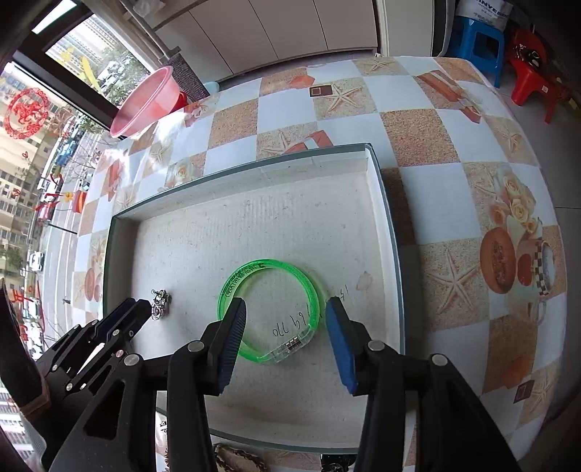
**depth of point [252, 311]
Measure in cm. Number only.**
16.7

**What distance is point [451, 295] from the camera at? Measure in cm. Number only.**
12.8

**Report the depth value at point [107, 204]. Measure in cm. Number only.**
28.0

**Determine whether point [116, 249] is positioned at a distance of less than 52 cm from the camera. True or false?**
true

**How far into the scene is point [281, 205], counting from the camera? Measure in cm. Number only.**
18.2

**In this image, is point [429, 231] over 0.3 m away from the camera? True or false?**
false

